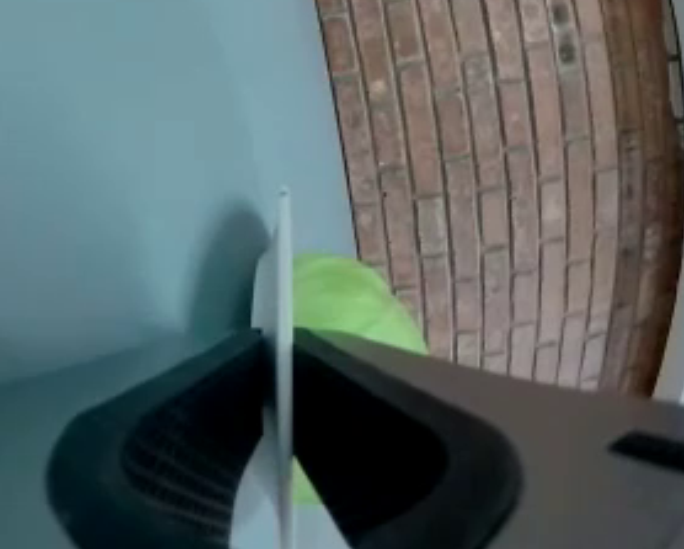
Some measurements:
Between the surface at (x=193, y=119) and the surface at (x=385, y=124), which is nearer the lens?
the surface at (x=193, y=119)
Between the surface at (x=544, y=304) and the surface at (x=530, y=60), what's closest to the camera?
the surface at (x=530, y=60)
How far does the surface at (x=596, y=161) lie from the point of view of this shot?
61.9 centimetres
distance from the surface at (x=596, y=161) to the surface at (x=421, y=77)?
36.5 centimetres
